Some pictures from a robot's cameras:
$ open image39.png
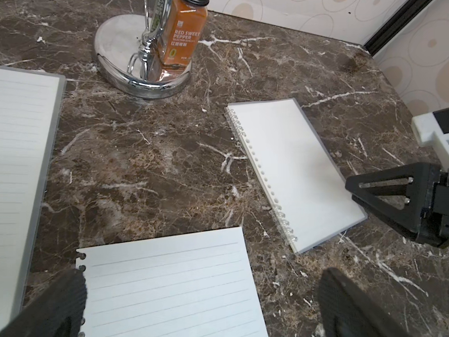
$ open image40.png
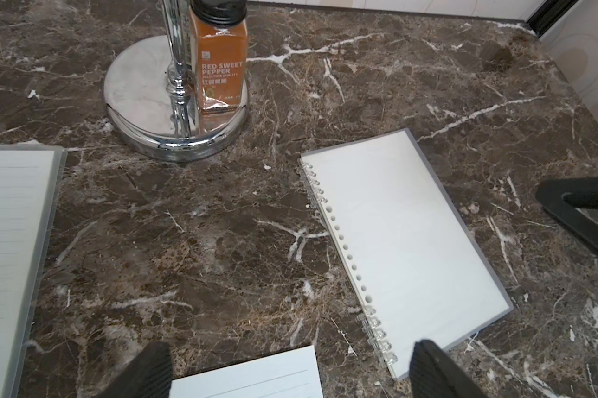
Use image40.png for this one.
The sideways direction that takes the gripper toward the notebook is right.
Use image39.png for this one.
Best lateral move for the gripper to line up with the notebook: right.
